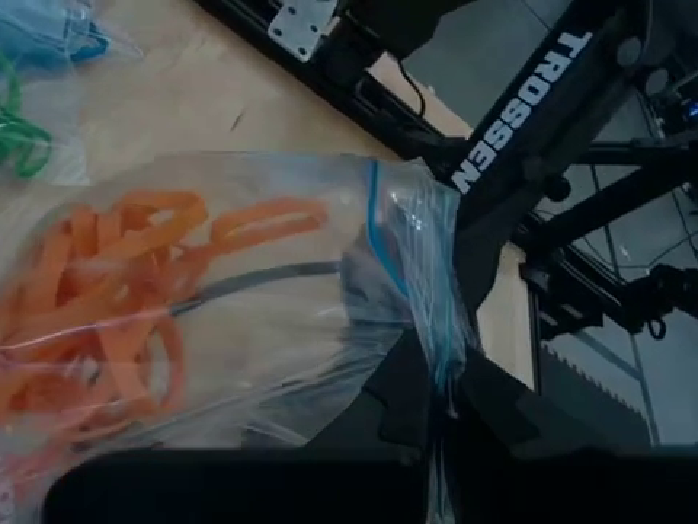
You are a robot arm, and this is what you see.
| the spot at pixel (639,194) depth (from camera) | 0.549 metres. |
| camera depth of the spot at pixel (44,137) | 0.325 metres. |
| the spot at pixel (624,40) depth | 0.201 metres. |
